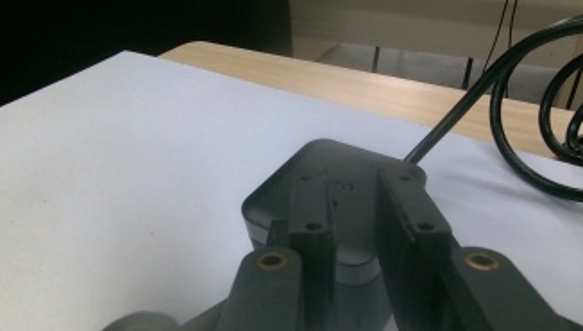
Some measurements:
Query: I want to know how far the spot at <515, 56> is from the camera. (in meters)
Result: 0.18
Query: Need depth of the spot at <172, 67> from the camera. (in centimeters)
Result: 44
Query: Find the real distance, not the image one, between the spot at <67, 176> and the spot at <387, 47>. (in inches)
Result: 53
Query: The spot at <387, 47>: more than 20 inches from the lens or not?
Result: yes
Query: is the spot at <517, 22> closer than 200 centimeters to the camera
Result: yes
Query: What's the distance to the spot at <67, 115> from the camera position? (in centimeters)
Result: 38
